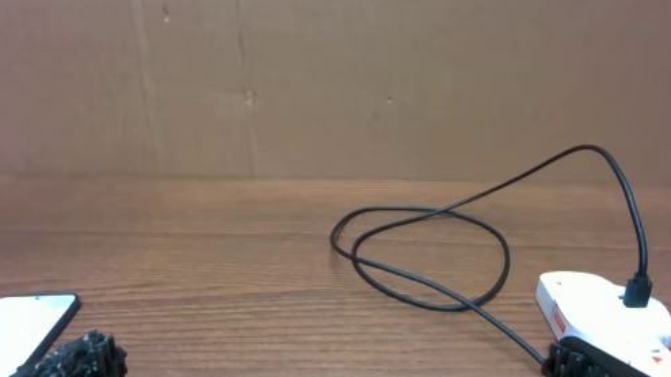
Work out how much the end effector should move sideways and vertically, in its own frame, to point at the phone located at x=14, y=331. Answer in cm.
26.6 cm left; 17.5 cm down
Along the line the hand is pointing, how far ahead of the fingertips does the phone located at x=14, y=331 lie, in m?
0.202 m
